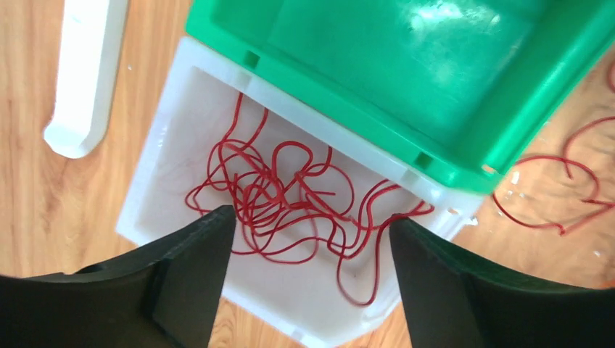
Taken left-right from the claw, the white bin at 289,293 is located 1.4 centimetres left.
